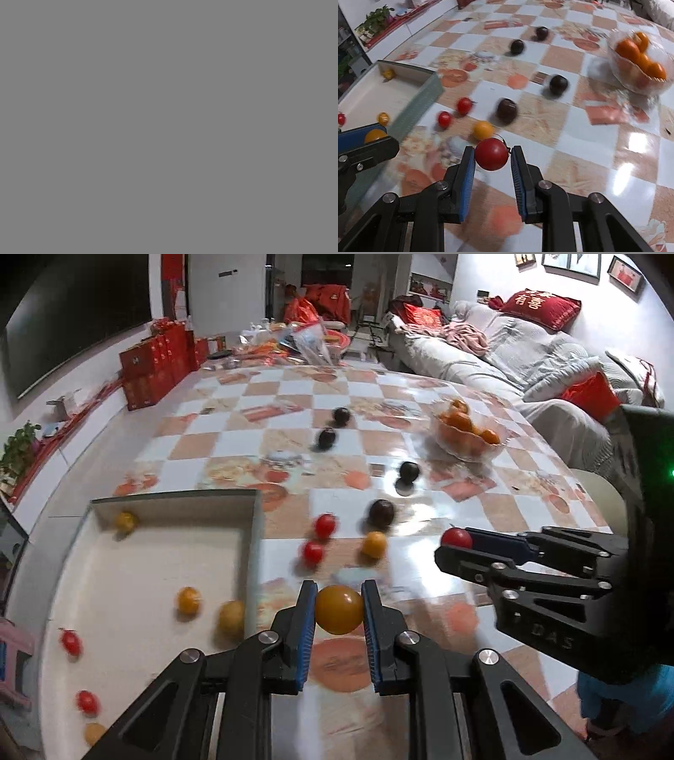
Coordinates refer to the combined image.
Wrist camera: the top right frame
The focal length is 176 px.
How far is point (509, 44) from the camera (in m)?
0.312
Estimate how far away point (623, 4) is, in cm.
173.4
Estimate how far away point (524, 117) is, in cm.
20.3
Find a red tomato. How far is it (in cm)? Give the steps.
Position in the image: (491, 154)
Opposite edges: (486, 138), (498, 169)
Size in pixels = √((498 - 486)² + (169 - 138)²) = 33 px
True size ≈ 2.2 cm
Depth = focal length × true size / size in pixels = 176 × 2.2 / 33 = 11.7 cm
